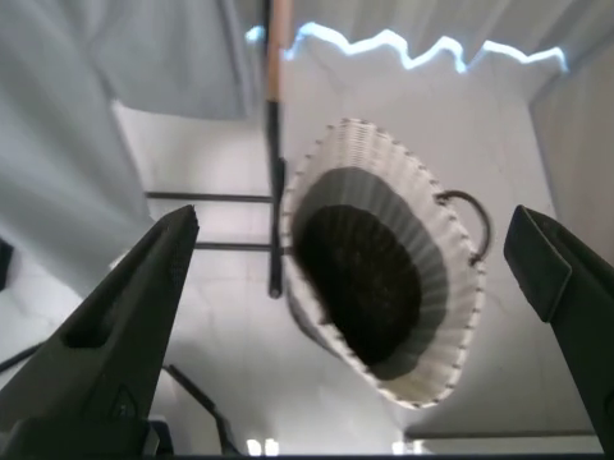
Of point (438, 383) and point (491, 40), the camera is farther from point (491, 40).
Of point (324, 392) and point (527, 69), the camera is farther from point (527, 69).
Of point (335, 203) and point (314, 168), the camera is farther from point (335, 203).
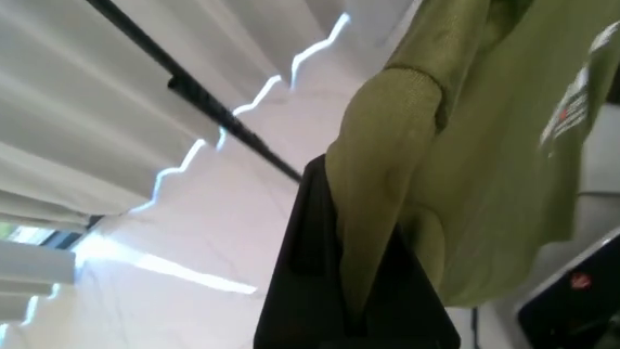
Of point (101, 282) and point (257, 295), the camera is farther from point (101, 282).
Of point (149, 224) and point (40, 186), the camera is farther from point (149, 224).
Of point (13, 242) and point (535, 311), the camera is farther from point (13, 242).
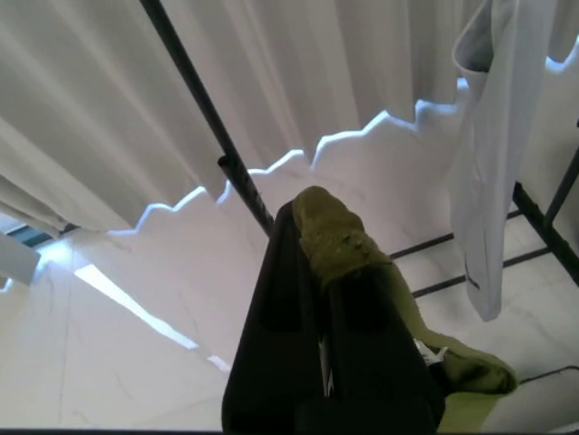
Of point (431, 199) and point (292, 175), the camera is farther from point (292, 175).
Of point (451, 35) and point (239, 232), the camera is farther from point (239, 232).
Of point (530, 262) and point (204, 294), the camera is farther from point (204, 294).
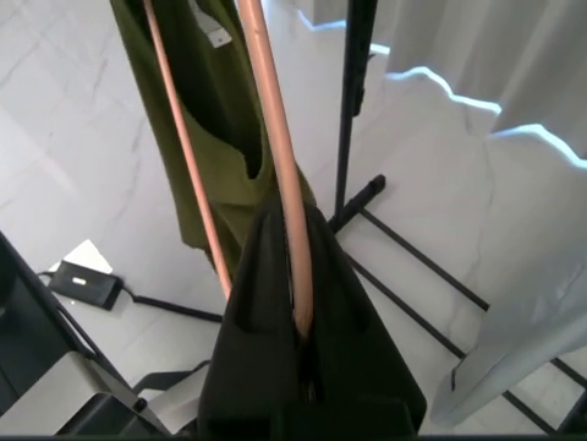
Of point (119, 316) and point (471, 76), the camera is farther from point (471, 76).
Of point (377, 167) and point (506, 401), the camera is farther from point (377, 167).
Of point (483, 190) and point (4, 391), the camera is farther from point (483, 190).
